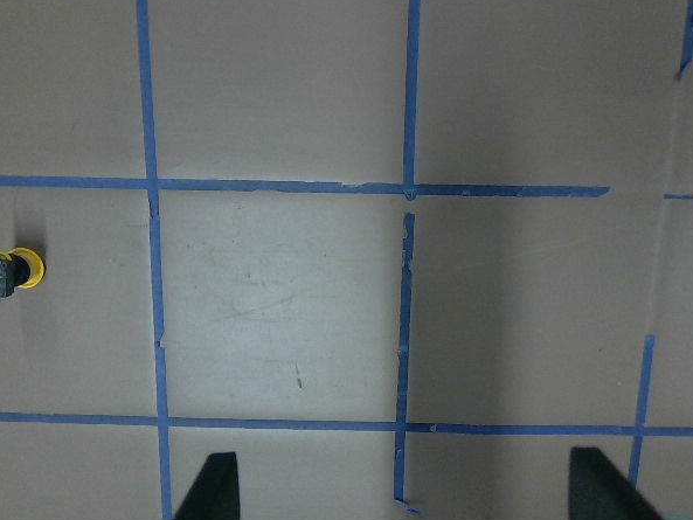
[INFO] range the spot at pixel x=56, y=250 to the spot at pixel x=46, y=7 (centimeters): 21.8
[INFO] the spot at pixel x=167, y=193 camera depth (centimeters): 51.1
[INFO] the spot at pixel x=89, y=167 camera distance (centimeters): 50.9
